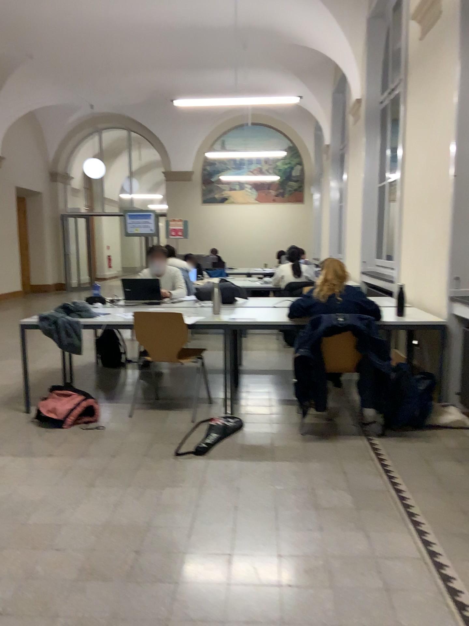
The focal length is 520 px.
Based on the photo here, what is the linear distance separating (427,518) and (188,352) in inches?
89.9

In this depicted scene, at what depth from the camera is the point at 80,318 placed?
4008mm

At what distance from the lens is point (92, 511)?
8.21 ft

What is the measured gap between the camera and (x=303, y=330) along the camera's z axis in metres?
3.58

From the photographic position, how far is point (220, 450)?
3227 mm

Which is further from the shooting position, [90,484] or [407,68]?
[407,68]

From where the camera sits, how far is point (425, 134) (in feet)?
14.1

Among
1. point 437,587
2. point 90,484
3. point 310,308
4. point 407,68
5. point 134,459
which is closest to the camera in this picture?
point 437,587

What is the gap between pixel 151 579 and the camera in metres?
1.99

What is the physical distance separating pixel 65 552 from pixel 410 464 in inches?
76.0

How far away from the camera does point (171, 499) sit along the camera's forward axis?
2619 millimetres

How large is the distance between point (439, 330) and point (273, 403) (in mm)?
1386

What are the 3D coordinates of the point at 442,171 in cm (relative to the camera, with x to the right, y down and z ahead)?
(150, -97, 374)

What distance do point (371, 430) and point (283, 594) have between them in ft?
5.86

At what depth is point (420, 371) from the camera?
4.00m

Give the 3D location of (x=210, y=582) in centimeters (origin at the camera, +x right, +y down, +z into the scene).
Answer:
(-9, 105, 198)

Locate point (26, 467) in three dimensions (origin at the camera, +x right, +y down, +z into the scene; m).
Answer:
(-1.20, 0.93, 3.01)

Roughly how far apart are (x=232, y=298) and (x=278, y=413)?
1322 millimetres

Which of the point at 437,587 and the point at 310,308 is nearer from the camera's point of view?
the point at 437,587

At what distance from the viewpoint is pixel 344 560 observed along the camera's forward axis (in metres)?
2.12

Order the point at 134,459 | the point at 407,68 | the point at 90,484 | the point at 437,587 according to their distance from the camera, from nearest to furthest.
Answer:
the point at 437,587 < the point at 90,484 < the point at 134,459 < the point at 407,68

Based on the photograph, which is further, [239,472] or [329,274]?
[329,274]

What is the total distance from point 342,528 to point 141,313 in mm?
2145
